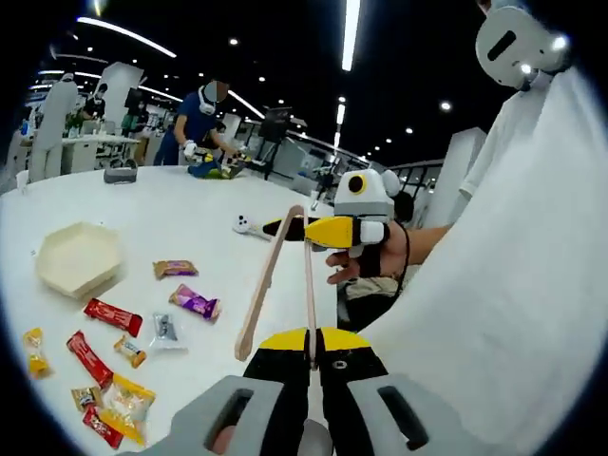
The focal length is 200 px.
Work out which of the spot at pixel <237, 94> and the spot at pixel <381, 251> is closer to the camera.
spot at pixel <381, 251>
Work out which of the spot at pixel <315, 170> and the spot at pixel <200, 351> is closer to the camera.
spot at pixel <200, 351>
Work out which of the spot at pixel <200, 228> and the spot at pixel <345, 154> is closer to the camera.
spot at pixel <200, 228>
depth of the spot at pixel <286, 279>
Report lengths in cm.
45.9
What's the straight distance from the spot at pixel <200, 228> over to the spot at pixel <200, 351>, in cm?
39.0
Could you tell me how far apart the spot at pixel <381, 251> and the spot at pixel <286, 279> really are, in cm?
25.6
